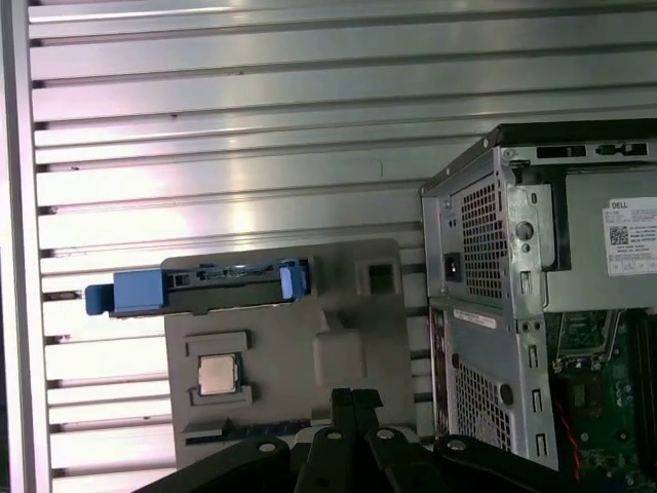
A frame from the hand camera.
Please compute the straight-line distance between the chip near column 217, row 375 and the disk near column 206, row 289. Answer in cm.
About 16.3 centimeters.
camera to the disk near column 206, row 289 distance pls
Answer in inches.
Around 8.7 inches.
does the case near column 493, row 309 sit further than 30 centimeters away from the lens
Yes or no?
no
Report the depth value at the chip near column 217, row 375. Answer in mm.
Roughly 355 millimeters from the viewpoint.
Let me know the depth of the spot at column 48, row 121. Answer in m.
I'd estimate 0.380 meters.
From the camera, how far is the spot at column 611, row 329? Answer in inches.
It's roughly 13.7 inches from the lens.
